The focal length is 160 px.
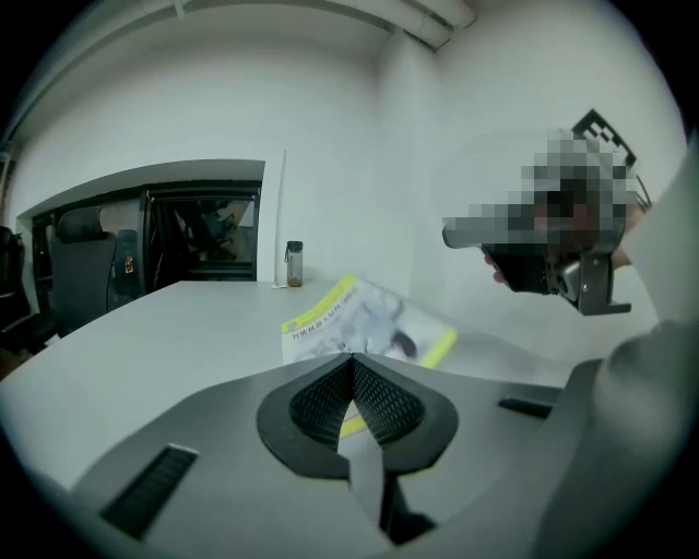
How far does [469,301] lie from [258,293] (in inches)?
29.69

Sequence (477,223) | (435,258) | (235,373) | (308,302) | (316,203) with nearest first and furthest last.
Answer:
1. (477,223)
2. (235,373)
3. (308,302)
4. (435,258)
5. (316,203)

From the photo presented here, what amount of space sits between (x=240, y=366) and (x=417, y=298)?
0.597m

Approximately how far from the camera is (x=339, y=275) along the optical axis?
0.918 meters

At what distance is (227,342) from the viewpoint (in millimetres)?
247

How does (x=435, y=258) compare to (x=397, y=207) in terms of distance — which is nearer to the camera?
(x=435, y=258)

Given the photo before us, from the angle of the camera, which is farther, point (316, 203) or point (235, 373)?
point (316, 203)

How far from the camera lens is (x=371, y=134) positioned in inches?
32.58

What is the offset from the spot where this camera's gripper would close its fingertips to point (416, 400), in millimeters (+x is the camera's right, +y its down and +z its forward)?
(19, -4, -56)

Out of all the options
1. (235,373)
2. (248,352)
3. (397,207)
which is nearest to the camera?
(235,373)

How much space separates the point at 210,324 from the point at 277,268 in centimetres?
52.0

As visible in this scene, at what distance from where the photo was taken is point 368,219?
92.3cm

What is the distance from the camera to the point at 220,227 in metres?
0.956

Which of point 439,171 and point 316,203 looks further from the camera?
point 316,203

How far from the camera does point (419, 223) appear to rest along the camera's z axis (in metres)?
0.588

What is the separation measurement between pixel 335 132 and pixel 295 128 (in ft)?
0.745

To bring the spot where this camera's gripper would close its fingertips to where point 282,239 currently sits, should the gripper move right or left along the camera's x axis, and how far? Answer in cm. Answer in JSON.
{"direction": "left", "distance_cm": 34.5}

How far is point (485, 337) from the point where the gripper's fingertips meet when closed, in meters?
0.372

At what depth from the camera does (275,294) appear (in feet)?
1.875

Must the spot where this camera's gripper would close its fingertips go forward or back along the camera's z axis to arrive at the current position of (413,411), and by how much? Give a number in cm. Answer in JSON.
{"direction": "back", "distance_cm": 5.7}

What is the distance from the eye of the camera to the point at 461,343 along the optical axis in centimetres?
29.0

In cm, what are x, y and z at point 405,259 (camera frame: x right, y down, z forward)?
(23.3, -7.1, 65.9)

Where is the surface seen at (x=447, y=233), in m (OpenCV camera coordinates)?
(0.084, -0.038, 0.128)

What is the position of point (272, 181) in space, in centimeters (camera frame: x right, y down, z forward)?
(-37.7, -46.6, 70.0)

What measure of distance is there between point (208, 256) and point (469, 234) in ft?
4.642

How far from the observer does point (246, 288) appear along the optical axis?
0.613 meters

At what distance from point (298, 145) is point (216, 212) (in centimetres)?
72.6
